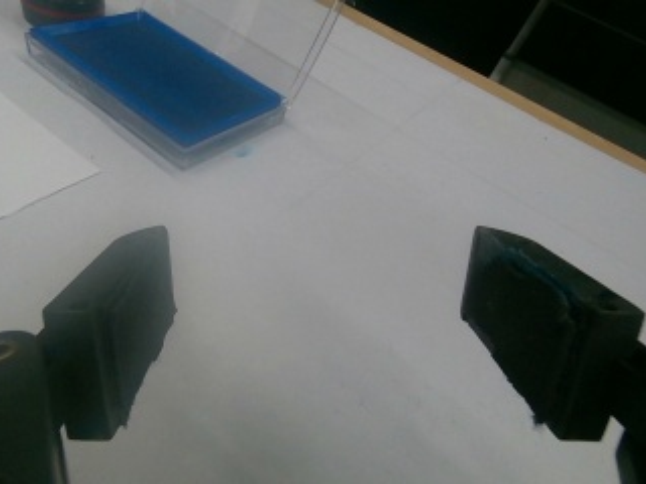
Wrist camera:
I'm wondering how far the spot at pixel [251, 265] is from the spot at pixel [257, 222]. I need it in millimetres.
~27mm
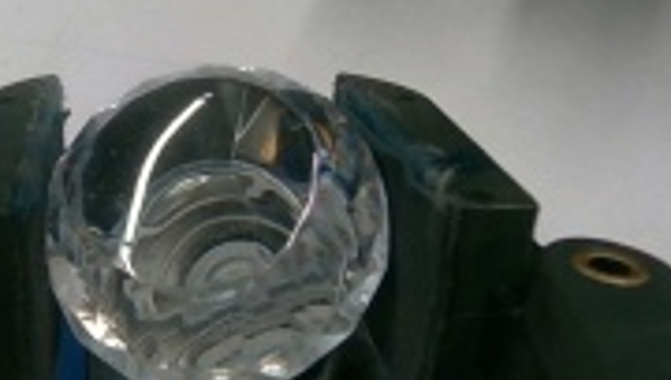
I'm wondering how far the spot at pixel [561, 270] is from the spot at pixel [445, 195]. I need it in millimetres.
~13mm
